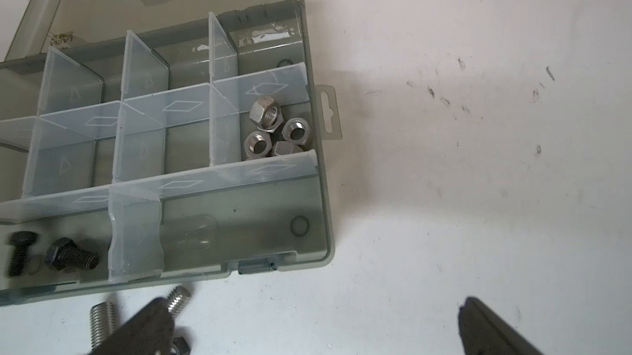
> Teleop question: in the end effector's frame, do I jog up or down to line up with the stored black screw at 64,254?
down
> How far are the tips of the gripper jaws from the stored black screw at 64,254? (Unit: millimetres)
256 mm
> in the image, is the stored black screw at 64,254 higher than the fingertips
yes
